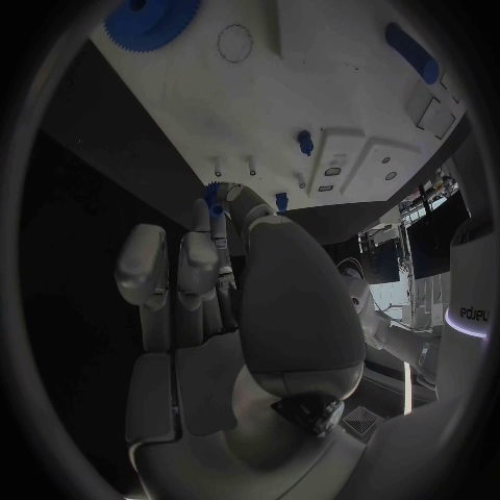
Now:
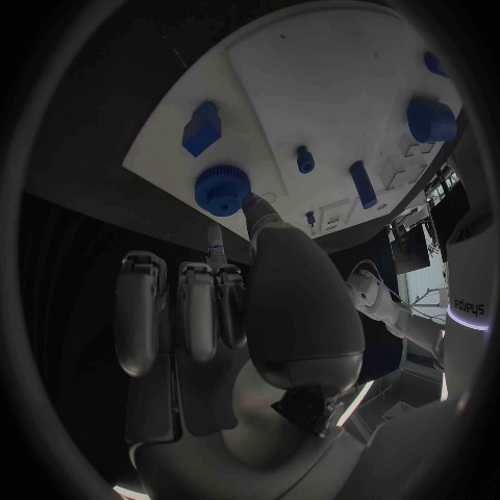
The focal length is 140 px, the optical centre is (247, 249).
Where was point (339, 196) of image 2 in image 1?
[352, 116]
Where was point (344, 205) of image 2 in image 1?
[356, 138]
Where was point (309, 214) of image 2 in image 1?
[304, 135]
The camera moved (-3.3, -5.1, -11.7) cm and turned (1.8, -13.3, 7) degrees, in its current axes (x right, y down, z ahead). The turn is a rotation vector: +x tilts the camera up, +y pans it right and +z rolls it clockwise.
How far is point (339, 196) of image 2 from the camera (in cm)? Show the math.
Match in image 1: (352, 116)
Lens distortion: too large to triangulate
Depth by eye ≈ 18.7 cm
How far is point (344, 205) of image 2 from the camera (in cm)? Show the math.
Match in image 1: (356, 138)
Lens distortion: too large to triangulate
Depth by eye ≈ 20.0 cm
